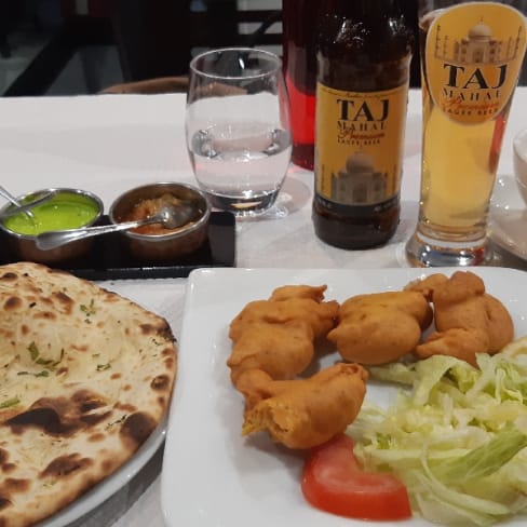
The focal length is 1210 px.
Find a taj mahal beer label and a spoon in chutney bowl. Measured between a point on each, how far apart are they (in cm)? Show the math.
Taj mahal beer label: pixel (359, 148), depth ≈ 72.5 cm
Spoon in chutney bowl: pixel (162, 218), depth ≈ 76.1 cm
Gap in the image plane ≈ 12.7 cm
Depth gap = 76.1 − 72.5 = 3.6 cm
Straight-line distance = √(gap in the image plane² + depth gap²) = √(12.7² + 3.6²) = 13.2 cm
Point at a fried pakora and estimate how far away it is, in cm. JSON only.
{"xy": [302, 404], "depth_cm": 57.1}
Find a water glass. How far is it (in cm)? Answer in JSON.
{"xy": [238, 127], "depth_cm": 83.4}
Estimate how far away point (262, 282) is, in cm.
69.1
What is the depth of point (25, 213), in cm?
77.5
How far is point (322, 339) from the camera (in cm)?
65.0
